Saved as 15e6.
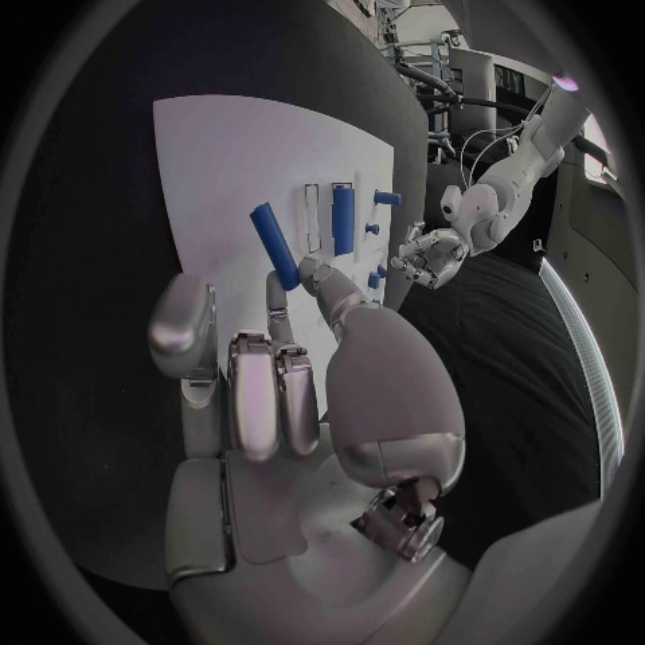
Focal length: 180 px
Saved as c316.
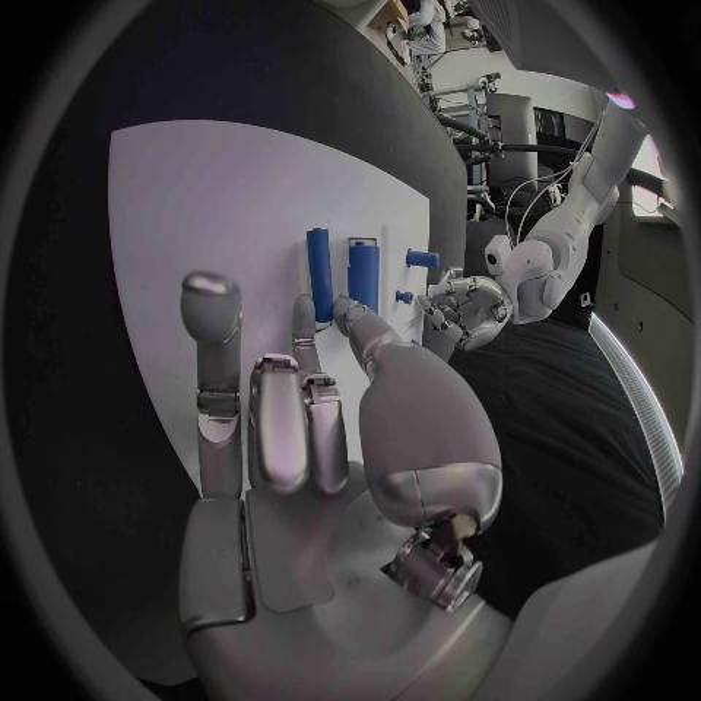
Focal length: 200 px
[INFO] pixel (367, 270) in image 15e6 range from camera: 31.7 cm.
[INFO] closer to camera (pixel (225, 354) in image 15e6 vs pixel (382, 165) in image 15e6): Pixel (225, 354) in image 15e6.
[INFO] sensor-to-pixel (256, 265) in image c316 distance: 11.2 cm.
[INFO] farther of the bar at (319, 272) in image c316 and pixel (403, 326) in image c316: Pixel (403, 326) in image c316.
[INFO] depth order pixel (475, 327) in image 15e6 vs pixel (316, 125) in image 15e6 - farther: Pixel (475, 327) in image 15e6.
